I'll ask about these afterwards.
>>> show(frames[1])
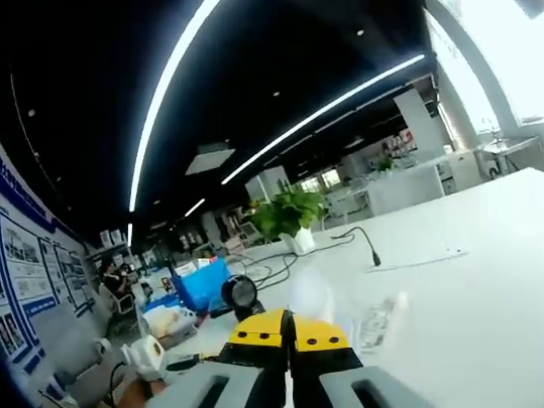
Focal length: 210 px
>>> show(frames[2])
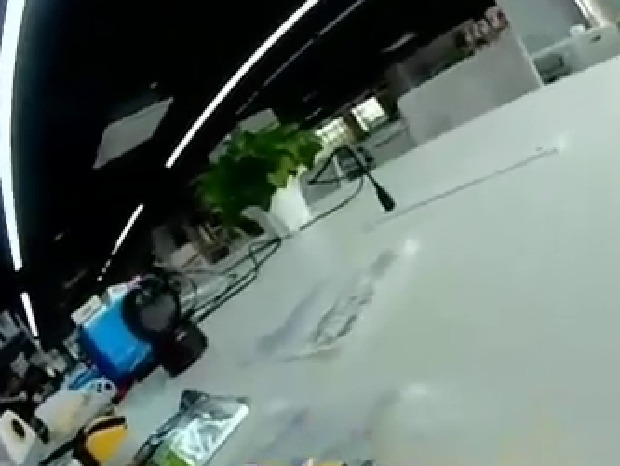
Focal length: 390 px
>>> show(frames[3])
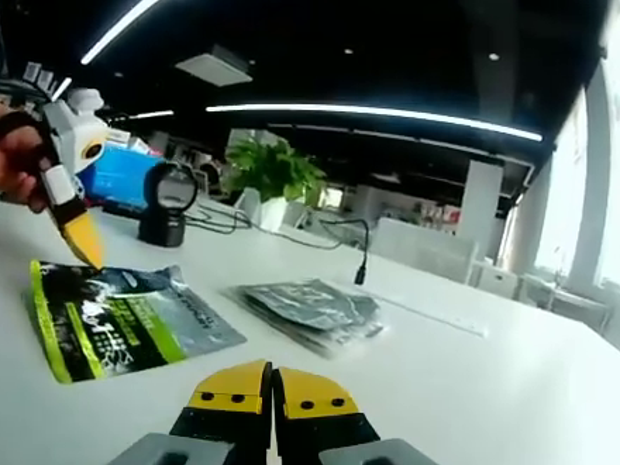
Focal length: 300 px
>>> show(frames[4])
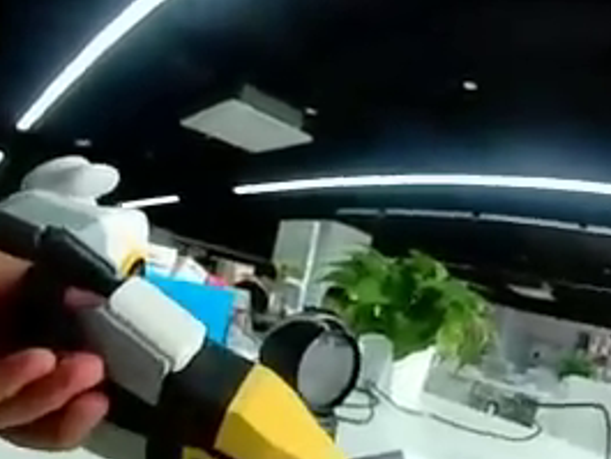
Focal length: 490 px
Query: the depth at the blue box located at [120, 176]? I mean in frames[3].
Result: Maybe 65.6 cm.
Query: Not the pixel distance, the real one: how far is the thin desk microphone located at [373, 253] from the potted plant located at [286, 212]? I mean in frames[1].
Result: Roughly 53.1 cm in a straight line.
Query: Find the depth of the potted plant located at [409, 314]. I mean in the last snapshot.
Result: About 91.7 cm from the camera.
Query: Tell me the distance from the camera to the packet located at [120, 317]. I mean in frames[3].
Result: Around 17.5 cm.
